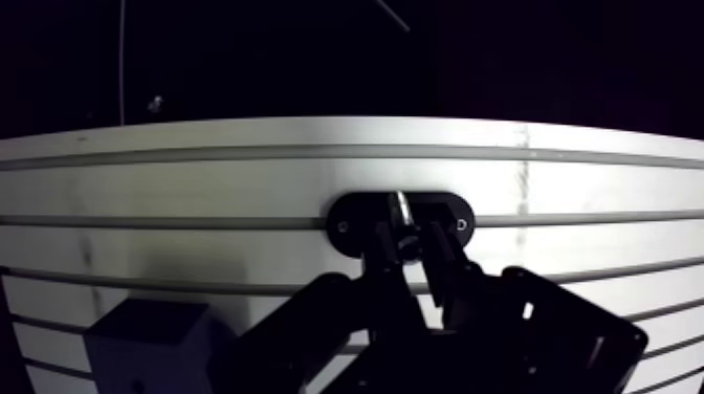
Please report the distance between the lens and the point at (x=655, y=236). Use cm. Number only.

28.5

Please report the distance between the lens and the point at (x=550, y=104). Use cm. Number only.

27.0

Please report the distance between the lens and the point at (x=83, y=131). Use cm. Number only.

26.9

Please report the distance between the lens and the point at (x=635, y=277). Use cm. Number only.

29.1

